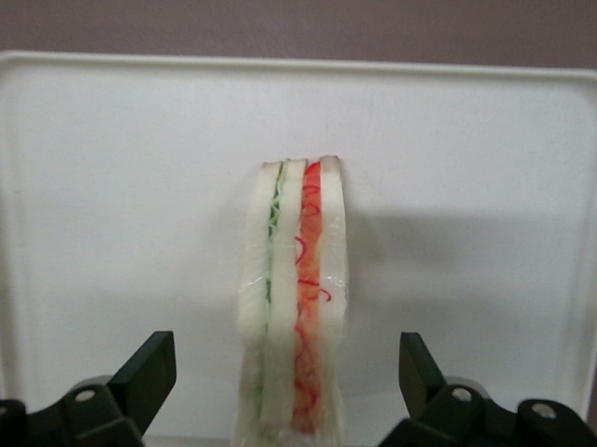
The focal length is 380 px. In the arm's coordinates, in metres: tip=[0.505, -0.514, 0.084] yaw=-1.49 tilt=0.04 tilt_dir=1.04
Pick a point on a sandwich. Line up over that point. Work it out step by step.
Sandwich: pixel (297, 289)
Spot straight below the gripper: (290, 337)
Gap right in the image ≈ 0.003 m
Gap up in the image ≈ 0.020 m
Image right, in the arm's axes = (cos(yaw), sin(yaw)) = (cos(-1.49), sin(-1.49)) = (0.081, -0.997)
Image up, in the arm's axes = (-sin(yaw), cos(yaw)) = (0.997, 0.081)
Move = gap right * image right + gap up * image up = 0.003 * (0.081, -0.997) + 0.020 * (0.997, 0.081) = (0.020, -0.001) m
Goal = tip + move = (0.505, -0.514) + (0.020, -0.001) = (0.525, -0.515) m
Length of the move = sqrt(0.020^2 + (-0.001)^2) = 0.02002 m
Lined up before the move (within 0.02 m)? 0.02002 >= 0.02, so no
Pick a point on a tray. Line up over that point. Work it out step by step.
Tray: pixel (119, 171)
Spot straight below the gripper: (290, 337)
Gap right in the image ≈ -0.111 m
Gap up in the image ≈ 0.070 m
Image right, in the arm's axes = (cos(yaw), sin(yaw)) = (cos(-1.49), sin(-1.49)) = (0.081, -0.997)
Image up, in the arm's axes = (-sin(yaw), cos(yaw)) = (0.997, 0.081)
Move = gap right * image right + gap up * image up = -0.111 * (0.081, -0.997) + 0.070 * (0.997, 0.081) = (0.061, 0.116) m
Goal = tip + move = (0.505, -0.514) + (0.061, 0.116) = (0.566, -0.398) m
Length of the move = sqrt(0.061^2 + 0.116^2) = 0.131 m
Lined up before the move (within 0.02 m)? 0.131 >= 0.02, so no
